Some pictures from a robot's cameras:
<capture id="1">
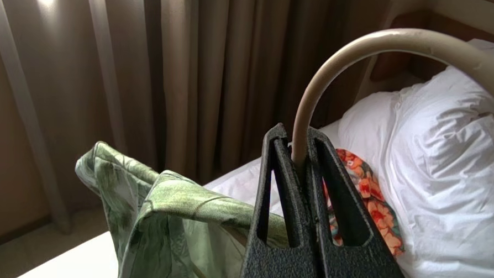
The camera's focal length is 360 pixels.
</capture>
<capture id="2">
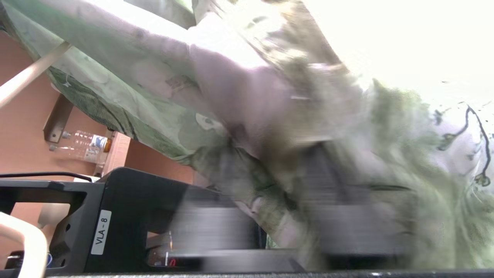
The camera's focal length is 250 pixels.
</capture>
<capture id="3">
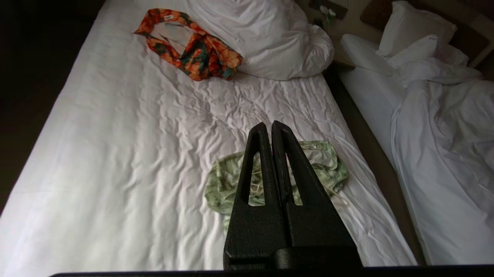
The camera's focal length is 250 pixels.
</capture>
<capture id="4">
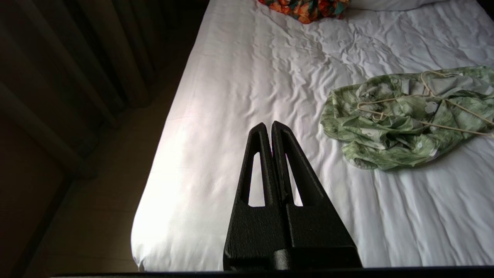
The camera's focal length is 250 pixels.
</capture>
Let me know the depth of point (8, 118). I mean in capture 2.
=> 1.189 meters.
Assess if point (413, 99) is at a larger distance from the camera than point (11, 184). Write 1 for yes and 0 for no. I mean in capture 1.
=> 0
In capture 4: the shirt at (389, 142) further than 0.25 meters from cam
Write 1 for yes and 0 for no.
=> 1
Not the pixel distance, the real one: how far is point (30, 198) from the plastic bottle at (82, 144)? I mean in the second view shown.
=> 1.142 meters.
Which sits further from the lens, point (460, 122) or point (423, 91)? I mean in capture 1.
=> Point (423, 91).
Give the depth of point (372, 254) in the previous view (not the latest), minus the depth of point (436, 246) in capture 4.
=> 0.281 meters.
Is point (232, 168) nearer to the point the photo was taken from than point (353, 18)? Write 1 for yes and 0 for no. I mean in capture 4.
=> 1
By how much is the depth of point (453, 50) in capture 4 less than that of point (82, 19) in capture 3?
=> 1.012 meters.
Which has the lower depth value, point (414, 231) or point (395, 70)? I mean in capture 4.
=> Point (414, 231).
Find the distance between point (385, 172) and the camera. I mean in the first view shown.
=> 1.098 meters.
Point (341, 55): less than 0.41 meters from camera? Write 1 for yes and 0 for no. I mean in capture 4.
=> 0
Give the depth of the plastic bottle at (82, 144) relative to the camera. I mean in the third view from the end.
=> 1.220 meters.
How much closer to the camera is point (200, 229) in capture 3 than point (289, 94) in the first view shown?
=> 1.487 meters.
